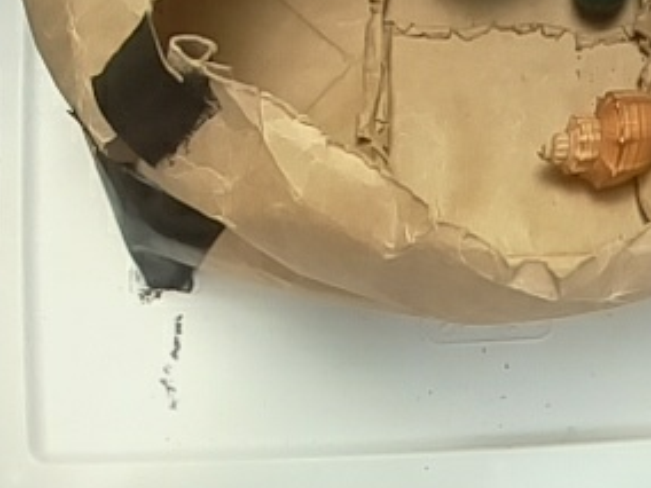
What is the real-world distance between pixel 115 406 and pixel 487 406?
0.468 feet

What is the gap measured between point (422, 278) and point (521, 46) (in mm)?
161

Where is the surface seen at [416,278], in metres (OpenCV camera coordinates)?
(0.021, 0.008, 0.176)

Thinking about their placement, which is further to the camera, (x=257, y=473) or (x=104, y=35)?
(x=257, y=473)

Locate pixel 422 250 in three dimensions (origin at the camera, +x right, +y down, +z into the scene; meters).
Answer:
(0.021, 0.001, 0.165)

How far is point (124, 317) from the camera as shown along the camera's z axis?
0.987 feet

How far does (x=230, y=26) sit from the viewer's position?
12.23 inches

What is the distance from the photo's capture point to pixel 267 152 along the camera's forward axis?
0.579ft

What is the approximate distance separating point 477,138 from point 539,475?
0.428 ft

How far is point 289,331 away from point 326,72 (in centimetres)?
10.1

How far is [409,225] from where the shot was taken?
6.44 inches

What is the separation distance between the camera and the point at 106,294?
0.996ft

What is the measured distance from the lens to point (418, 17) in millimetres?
304

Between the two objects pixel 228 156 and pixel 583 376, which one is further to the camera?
pixel 583 376

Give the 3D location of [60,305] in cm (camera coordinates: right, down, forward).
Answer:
(-10.5, 2.4, 30.6)

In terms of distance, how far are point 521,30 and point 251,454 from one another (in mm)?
195

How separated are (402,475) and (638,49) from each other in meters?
0.189

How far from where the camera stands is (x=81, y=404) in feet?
0.975

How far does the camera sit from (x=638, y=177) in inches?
10.97

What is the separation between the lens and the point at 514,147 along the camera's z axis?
11.49 inches

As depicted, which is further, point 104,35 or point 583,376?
point 583,376
